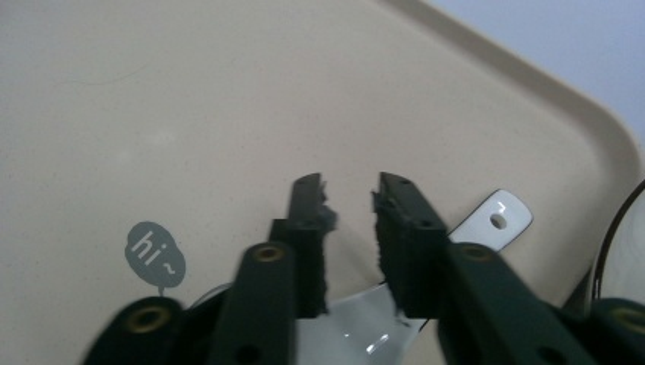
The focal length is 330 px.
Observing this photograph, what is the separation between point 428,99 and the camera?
162 millimetres

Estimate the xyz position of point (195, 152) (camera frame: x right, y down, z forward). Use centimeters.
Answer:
(-5.8, -1.3, 15.2)

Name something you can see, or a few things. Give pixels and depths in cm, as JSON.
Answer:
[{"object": "white ceramic spoon", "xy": [487, 218], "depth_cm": 13.2}]

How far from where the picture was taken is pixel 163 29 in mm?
190

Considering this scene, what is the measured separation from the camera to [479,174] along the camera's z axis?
0.143 meters

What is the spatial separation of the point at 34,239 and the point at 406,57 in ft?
0.625

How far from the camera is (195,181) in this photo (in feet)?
0.475

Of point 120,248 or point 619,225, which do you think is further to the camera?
point 120,248

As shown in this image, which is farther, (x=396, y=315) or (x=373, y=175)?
(x=373, y=175)

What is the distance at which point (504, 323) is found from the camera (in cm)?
5.1

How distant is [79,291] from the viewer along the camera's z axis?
125mm

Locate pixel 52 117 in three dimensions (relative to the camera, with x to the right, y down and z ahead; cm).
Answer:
(-13.4, -3.2, 16.3)

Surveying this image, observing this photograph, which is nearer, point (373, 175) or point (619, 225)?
point (619, 225)

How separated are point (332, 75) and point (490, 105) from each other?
0.260 ft

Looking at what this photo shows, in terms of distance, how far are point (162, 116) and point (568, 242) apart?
18.6 centimetres

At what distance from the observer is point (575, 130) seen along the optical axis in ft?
0.493

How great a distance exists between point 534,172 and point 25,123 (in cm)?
24.0

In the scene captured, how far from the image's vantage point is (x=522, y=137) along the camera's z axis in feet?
0.494
